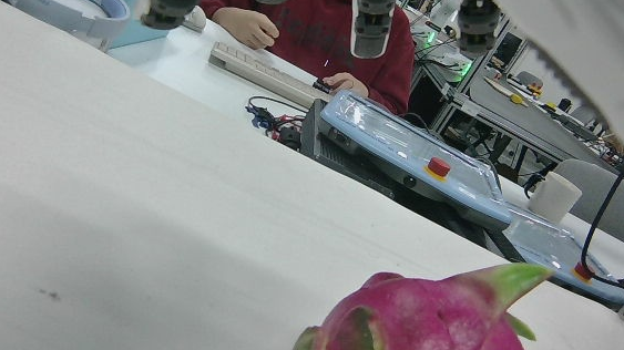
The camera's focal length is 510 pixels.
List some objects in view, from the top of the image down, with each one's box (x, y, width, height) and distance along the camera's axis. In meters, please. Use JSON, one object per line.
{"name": "white keyboard", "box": [211, 42, 119, 67], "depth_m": 0.944}
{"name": "white mug", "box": [528, 172, 54, 52], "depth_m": 1.127}

